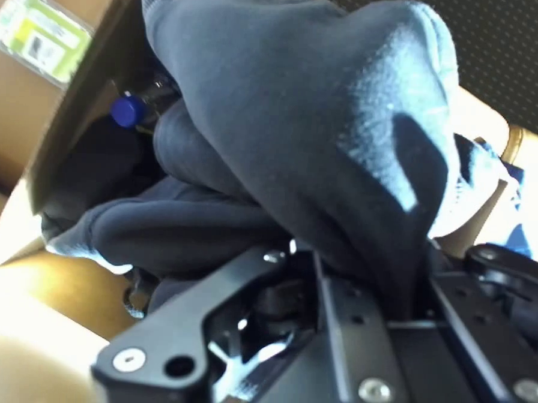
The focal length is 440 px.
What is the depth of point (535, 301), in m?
0.108
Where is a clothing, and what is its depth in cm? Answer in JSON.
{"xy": [293, 103], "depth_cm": 11.2}
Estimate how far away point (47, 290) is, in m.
0.442
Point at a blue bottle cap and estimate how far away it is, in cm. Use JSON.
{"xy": [127, 111], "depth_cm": 44.8}
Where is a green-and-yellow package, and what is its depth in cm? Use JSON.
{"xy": [44, 36], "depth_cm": 61.0}
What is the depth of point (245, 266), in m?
0.117
